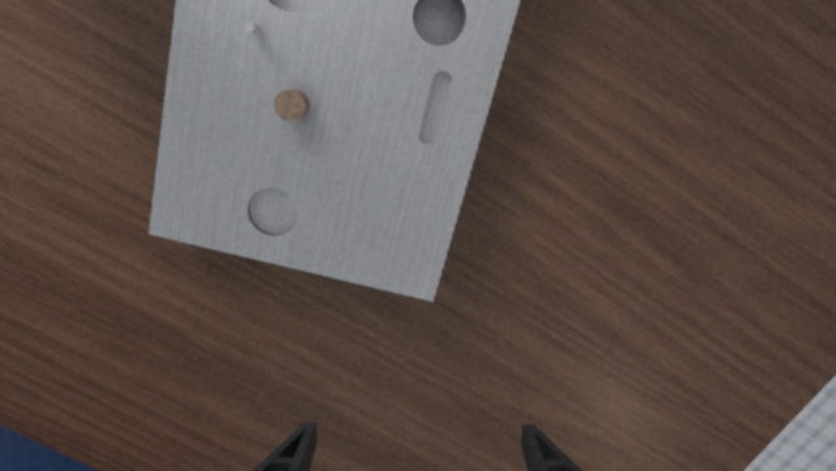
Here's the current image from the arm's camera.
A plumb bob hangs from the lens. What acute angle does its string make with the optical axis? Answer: Approximately 17 degrees
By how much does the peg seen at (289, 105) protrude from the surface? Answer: Approximately 0.012 metres
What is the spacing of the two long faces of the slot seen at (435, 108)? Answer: Approximately 0.010 metres
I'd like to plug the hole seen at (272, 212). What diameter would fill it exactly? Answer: Approximately 0.026 metres
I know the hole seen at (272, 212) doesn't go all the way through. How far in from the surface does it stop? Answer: Approximately 0.004 metres
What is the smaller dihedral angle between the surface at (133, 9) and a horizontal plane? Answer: Approximately 0 degrees
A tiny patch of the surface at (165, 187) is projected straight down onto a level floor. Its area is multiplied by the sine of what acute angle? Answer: Approximately 90 degrees
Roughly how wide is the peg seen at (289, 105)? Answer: Approximately 0.015 metres
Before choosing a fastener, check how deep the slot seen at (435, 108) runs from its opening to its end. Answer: Approximately 0.004 metres
